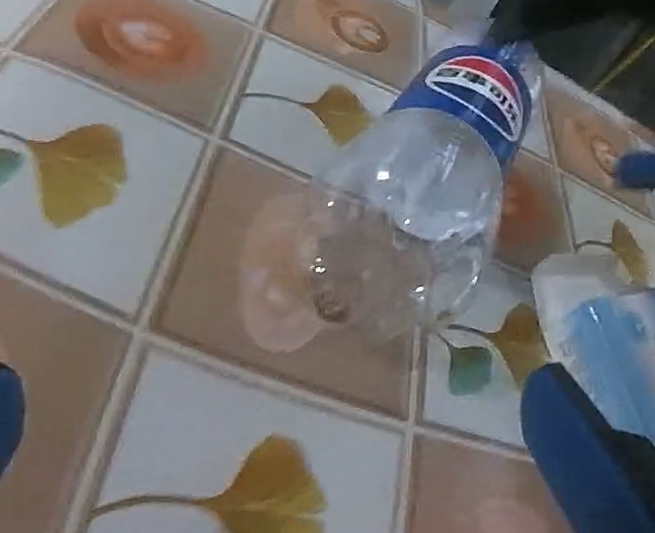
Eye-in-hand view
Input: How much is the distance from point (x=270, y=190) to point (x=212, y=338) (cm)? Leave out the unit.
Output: 7.5
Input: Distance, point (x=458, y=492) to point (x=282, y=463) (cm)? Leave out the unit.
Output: 6.9
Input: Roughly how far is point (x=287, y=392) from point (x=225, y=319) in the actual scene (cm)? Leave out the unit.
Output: 3.3
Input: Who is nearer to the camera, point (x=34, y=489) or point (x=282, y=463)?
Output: point (x=34, y=489)
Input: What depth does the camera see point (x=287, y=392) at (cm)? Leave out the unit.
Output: 20.2
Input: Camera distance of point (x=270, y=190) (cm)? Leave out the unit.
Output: 24.9
